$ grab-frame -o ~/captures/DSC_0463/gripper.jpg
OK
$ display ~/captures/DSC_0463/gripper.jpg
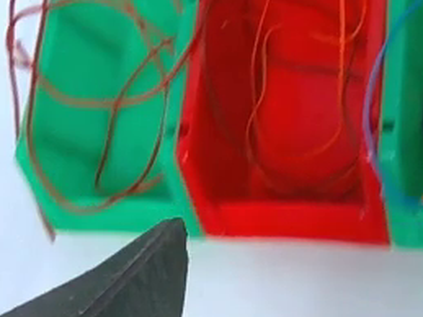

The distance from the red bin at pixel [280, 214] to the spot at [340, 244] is 52 millimetres.
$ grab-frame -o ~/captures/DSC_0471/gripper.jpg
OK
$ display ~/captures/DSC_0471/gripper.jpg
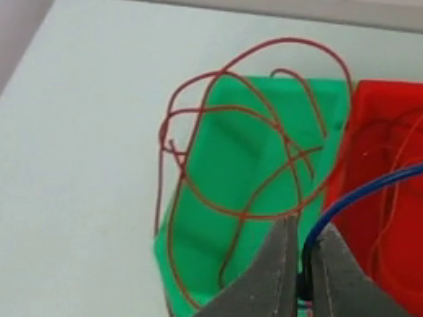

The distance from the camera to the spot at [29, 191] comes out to 684 millimetres.
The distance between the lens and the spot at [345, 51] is 539 millimetres.
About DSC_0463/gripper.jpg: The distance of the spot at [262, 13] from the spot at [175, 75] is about 84 millimetres.
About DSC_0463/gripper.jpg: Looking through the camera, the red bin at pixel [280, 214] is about 374 millimetres away.
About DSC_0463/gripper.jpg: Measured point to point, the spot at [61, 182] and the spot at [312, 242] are 180 millimetres apart.
